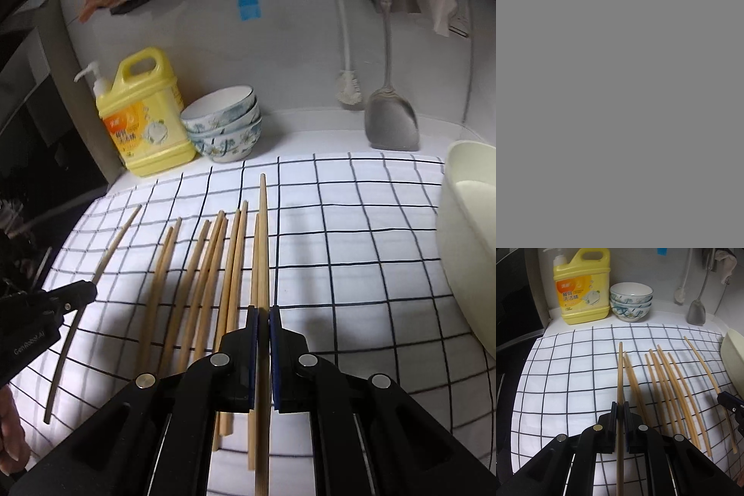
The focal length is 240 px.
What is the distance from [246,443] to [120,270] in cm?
23.1

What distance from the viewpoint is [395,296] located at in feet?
0.541

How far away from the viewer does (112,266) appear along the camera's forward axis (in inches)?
10.37

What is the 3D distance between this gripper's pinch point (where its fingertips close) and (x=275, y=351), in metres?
0.046

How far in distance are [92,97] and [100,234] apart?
0.308m

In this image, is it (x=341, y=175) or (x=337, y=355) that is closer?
(x=337, y=355)

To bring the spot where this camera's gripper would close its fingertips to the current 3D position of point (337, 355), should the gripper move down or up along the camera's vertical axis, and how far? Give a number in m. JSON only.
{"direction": "down", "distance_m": 0.035}

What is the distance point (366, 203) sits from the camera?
237mm

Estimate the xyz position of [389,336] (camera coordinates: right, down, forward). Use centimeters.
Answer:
(10.8, 6.7, 14.6)

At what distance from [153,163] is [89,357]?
0.318 meters

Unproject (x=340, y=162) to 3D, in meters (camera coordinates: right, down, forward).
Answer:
(0.117, -0.112, 0.272)

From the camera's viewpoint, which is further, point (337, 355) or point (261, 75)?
point (261, 75)

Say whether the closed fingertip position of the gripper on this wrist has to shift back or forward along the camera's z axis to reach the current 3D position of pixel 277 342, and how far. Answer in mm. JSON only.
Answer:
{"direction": "back", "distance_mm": 41}

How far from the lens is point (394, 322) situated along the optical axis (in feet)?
0.498

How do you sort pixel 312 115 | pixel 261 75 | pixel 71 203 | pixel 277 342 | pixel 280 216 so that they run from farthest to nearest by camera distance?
pixel 71 203 → pixel 312 115 → pixel 261 75 → pixel 280 216 → pixel 277 342

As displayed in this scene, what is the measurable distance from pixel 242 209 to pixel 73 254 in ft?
0.895

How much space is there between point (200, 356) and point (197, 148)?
28.7 centimetres

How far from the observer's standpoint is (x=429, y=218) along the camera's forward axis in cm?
20.4

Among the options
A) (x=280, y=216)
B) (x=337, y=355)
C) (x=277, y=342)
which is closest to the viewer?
(x=277, y=342)

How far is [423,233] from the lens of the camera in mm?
194

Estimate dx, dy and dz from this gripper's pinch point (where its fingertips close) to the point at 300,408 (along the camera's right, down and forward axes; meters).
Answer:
(0.007, 0.008, -0.066)

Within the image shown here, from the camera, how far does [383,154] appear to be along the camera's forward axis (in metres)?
0.260

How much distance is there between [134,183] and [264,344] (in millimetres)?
412

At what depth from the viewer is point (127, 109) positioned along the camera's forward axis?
0.285 meters

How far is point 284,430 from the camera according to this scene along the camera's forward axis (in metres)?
0.123

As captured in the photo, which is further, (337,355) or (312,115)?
(312,115)

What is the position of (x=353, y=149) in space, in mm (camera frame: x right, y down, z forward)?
(163, -157, 320)
